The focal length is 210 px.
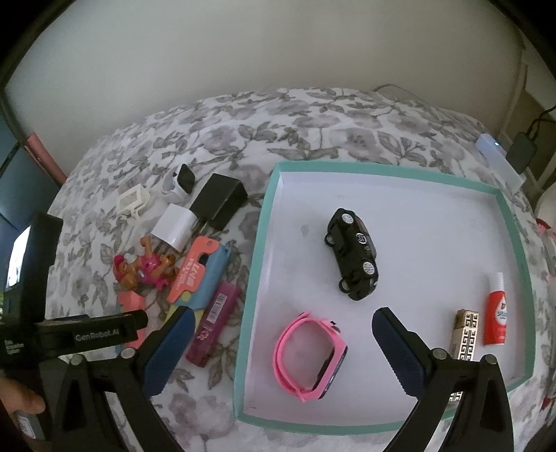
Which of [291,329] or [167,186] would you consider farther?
[167,186]

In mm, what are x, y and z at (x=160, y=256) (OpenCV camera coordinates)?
(-126, 12, 196)

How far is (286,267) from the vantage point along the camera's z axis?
18.6cm

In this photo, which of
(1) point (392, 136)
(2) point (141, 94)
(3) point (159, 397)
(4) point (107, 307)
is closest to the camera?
(3) point (159, 397)

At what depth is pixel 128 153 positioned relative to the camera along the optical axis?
1.214ft

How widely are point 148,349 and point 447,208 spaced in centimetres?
28.1

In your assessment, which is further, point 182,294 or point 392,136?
point 392,136

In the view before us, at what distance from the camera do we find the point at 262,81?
15.18 inches

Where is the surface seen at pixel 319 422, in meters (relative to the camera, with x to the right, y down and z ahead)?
(0.030, 0.138, 0.122)

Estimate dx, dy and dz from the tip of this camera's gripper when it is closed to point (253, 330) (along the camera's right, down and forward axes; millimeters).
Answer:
(-23, 32, 30)

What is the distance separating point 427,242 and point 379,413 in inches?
6.31

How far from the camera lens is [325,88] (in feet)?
1.15

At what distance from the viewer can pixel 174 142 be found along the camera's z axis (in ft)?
1.09

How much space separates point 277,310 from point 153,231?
157 mm

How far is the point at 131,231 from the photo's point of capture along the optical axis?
0.24 m

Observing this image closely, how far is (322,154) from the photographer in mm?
247

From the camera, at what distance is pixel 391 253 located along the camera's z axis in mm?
175

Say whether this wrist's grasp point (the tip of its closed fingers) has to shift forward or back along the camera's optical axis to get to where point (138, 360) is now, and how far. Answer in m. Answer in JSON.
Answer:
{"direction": "back", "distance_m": 0.073}

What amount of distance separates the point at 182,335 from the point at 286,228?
141mm

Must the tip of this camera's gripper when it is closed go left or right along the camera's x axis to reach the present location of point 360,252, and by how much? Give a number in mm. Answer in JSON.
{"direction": "right", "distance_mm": 57}

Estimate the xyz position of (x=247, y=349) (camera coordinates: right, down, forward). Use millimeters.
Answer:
(-25, 76, 142)

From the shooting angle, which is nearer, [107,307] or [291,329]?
[291,329]

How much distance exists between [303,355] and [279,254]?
9.0cm

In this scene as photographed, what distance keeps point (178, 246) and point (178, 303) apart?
62 millimetres

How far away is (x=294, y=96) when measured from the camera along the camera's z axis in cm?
34.3

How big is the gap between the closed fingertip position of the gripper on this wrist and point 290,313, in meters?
0.04

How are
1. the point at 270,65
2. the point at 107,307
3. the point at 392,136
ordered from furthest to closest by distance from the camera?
the point at 270,65 → the point at 392,136 → the point at 107,307
